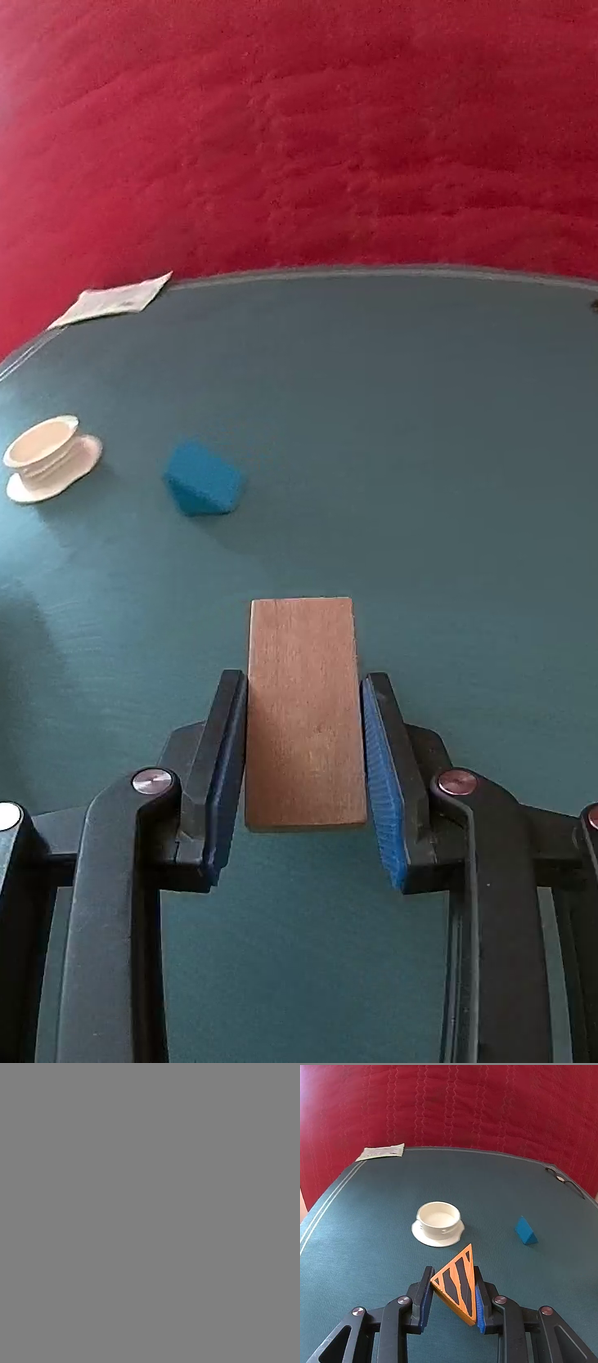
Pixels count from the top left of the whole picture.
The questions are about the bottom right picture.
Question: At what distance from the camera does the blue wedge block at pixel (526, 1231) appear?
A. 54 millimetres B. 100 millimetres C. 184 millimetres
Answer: C.

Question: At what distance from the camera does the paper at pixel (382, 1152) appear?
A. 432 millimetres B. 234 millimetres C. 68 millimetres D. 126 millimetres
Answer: A.

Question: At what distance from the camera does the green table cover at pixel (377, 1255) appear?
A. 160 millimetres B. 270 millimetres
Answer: A.

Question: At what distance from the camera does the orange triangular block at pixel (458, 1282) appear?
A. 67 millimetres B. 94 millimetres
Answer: B.

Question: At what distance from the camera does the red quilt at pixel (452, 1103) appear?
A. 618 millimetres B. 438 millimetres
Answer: B.

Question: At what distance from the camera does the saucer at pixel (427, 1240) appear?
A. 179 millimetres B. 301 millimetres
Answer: A.

